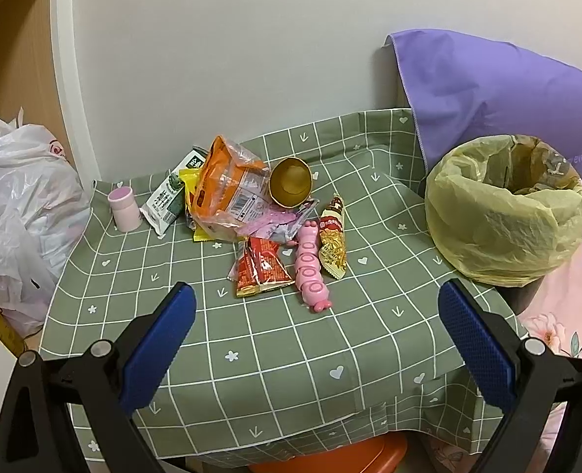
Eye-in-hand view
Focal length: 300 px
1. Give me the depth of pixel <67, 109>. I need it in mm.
roughly 381 millimetres
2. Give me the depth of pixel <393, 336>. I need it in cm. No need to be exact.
roughly 31 centimetres
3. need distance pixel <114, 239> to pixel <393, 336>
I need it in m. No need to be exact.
roughly 0.46 metres
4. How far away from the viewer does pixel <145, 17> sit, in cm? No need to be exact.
roughly 37 centimetres
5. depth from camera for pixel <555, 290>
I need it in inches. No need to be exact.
roughly 18 inches
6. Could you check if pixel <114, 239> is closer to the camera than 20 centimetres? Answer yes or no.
no
